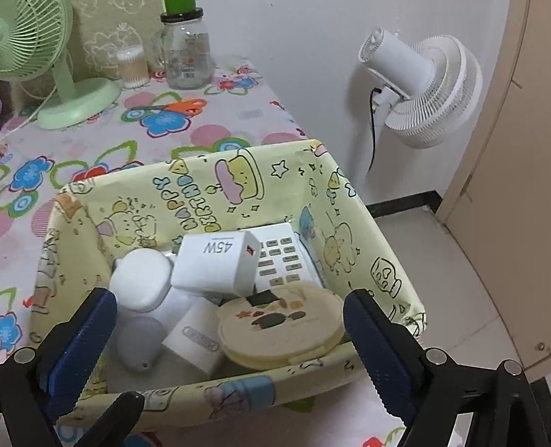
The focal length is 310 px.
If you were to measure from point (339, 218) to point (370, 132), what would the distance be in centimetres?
77.9

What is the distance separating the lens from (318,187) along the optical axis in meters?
0.220

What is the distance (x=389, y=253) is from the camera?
0.157m

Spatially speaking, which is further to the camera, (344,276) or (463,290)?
(463,290)

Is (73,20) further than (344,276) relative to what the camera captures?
Yes

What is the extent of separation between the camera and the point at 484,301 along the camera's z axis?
101.9cm

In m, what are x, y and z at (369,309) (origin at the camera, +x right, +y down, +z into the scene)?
(0.033, 0.030, 0.100)

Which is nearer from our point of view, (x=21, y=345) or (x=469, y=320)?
(x=21, y=345)

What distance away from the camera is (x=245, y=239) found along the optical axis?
0.689 feet

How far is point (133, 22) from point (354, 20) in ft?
1.636

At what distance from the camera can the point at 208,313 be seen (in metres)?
0.198

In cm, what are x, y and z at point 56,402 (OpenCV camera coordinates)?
(-5.4, 4.8, 5.4)

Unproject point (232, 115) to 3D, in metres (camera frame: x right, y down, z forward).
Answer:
(-0.059, -0.157, 0.423)

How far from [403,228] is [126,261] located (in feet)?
4.037

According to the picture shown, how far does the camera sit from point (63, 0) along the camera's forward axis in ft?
0.815

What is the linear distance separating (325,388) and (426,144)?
0.611 m

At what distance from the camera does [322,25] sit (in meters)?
0.590

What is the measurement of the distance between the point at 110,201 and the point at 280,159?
127mm

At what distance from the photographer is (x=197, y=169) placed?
0.203m

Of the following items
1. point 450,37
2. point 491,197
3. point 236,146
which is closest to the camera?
point 236,146

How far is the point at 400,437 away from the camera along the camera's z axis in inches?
6.69

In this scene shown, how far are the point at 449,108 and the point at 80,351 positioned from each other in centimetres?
63.8

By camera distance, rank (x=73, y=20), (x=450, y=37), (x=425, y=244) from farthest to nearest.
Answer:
(x=425, y=244) → (x=450, y=37) → (x=73, y=20)
